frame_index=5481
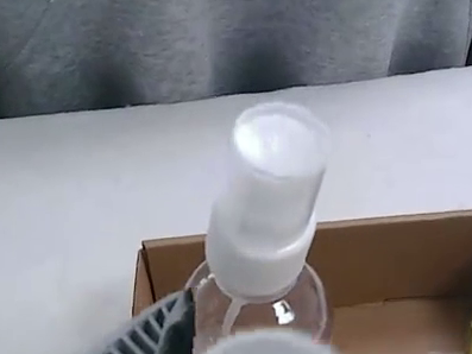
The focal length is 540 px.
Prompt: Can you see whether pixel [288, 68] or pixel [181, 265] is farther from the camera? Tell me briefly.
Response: Pixel [288, 68], by depth.

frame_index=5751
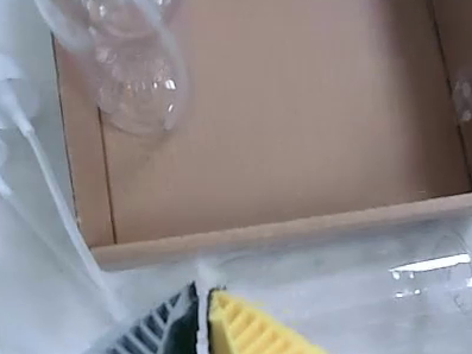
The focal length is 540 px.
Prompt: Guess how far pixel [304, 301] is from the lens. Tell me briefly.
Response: Roughly 21.6 cm.

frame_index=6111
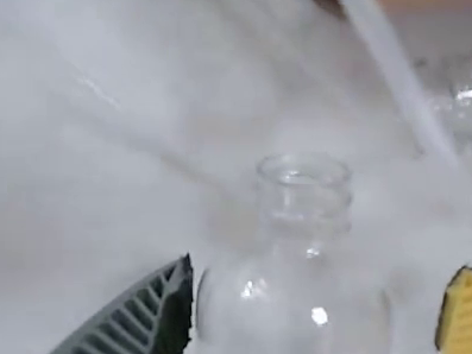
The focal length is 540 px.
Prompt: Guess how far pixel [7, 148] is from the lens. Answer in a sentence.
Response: I'd say 12.9 cm.

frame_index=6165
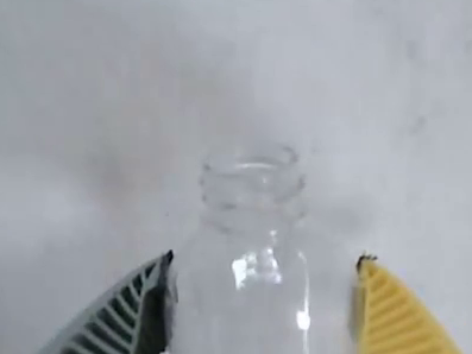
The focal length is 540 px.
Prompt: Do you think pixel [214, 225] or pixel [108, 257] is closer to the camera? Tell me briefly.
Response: Should be pixel [214, 225].

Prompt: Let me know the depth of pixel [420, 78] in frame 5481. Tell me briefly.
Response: Roughly 40.6 cm from the viewpoint.

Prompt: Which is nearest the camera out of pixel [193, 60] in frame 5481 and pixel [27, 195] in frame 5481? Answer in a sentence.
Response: It looks like pixel [27, 195] in frame 5481 is nearer.

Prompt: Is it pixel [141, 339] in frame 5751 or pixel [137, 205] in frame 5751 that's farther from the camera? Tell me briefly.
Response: Pixel [137, 205] in frame 5751, by depth.

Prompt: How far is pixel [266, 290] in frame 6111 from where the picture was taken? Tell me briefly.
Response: Estimated at 12.6 cm.

